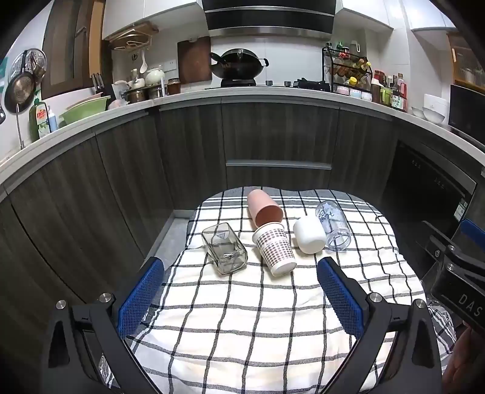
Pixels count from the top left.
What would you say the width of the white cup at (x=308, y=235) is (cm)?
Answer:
6.4 centimeters
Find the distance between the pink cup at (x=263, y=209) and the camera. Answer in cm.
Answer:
42.8 centimeters
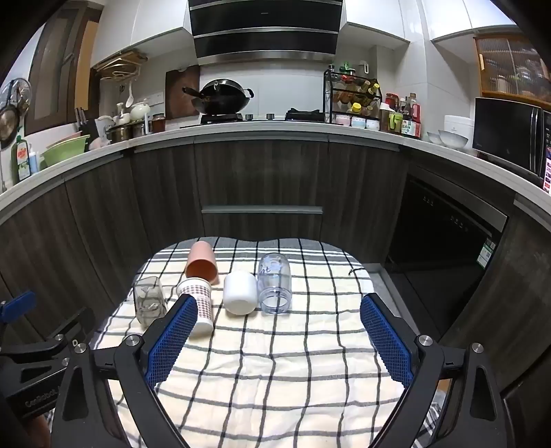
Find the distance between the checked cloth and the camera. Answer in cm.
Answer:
29.9 centimeters
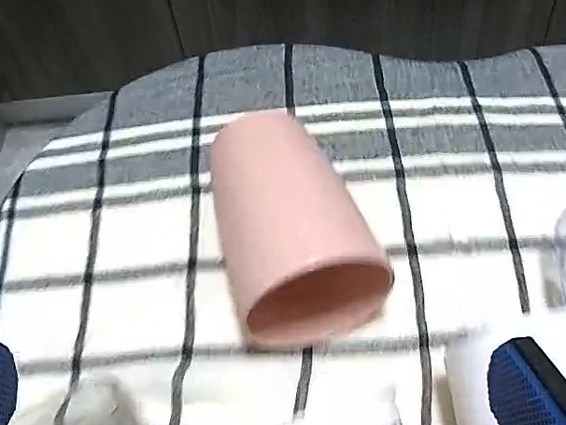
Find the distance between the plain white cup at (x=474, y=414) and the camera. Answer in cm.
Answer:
20.8 centimeters
